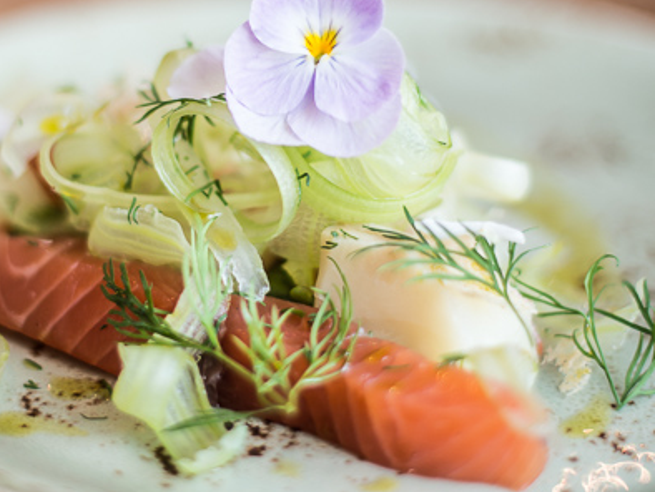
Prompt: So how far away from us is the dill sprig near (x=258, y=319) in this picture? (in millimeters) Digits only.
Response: 331

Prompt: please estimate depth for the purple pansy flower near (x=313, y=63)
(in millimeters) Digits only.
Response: 338

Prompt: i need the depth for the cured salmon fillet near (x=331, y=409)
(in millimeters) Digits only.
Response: 326

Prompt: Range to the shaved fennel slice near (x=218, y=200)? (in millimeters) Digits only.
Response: 348

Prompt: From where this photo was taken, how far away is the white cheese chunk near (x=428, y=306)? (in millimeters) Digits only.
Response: 331

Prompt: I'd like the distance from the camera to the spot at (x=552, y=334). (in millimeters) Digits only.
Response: 358

